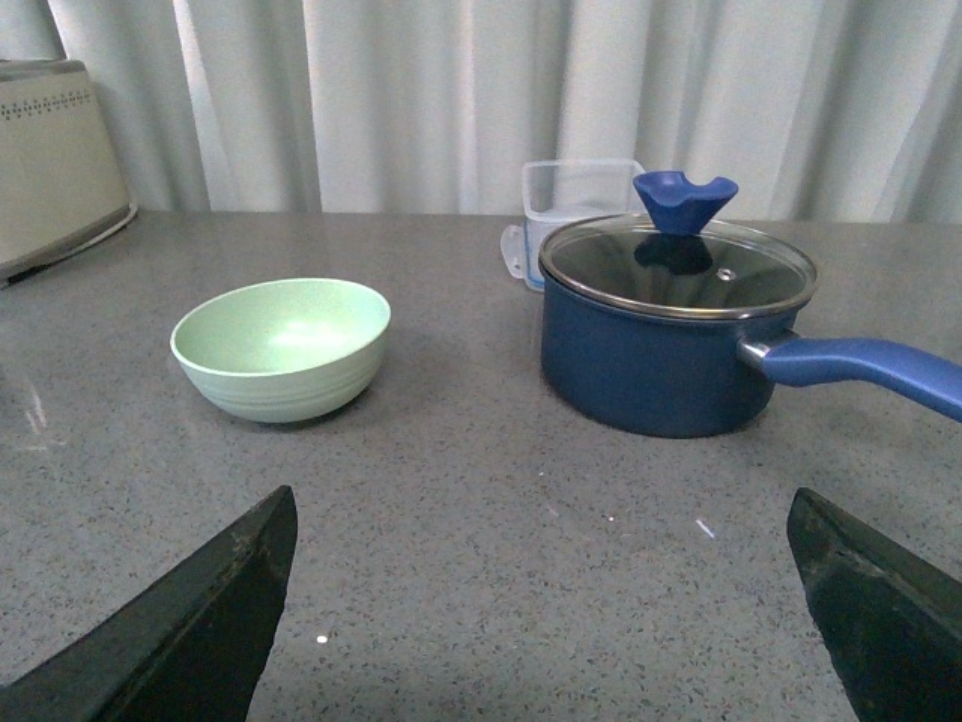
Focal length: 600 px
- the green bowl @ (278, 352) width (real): 123 mm
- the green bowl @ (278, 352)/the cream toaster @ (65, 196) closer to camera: the green bowl
